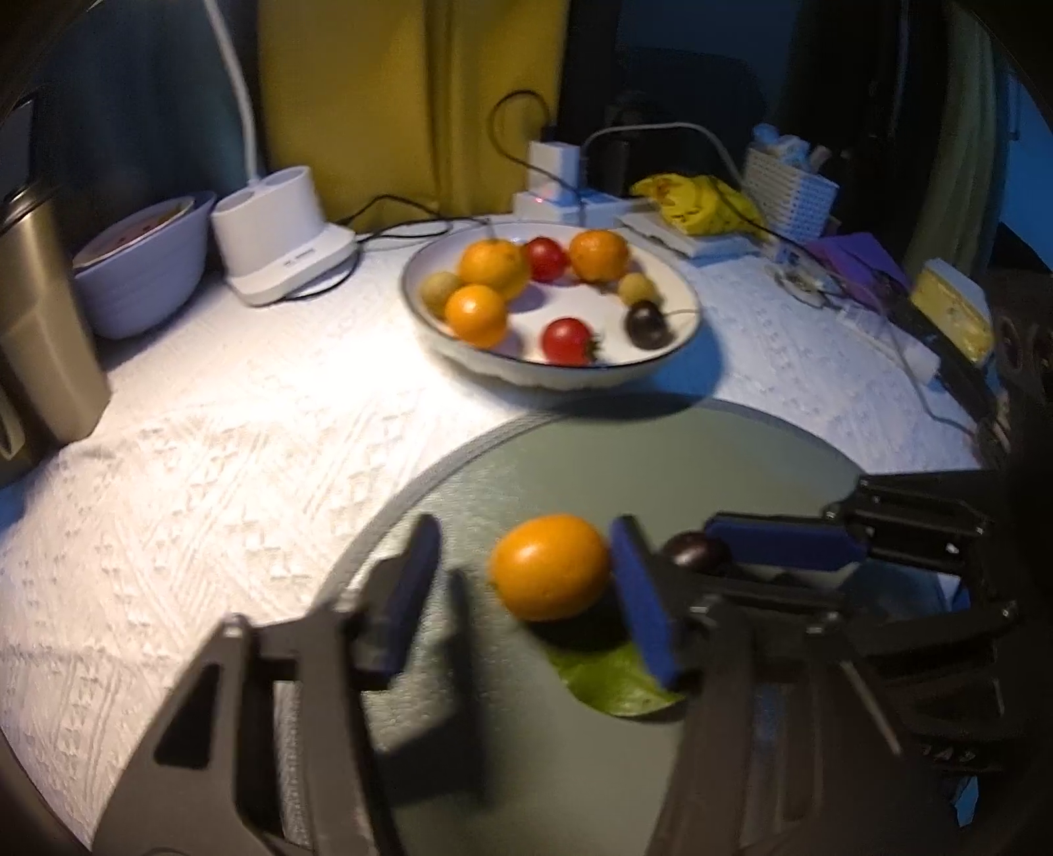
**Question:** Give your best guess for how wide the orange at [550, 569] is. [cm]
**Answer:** Around 3.4 cm, I'd say.

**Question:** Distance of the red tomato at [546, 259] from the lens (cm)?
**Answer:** About 24.4 cm from the camera.

